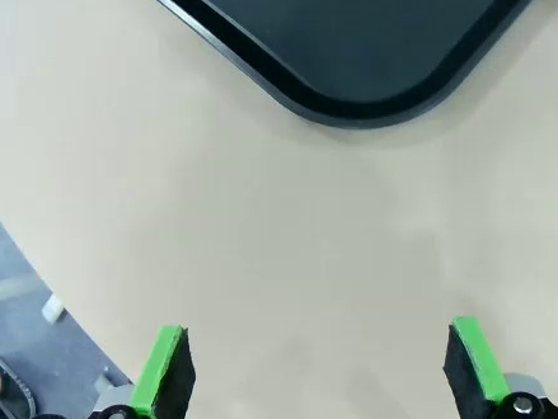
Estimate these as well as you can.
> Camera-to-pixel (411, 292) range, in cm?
Looks like 21.5 cm.
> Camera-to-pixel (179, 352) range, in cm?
Looks like 12.8 cm.
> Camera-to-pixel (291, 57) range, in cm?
Looks like 22.0 cm.
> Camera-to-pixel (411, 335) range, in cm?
Looks like 21.6 cm.
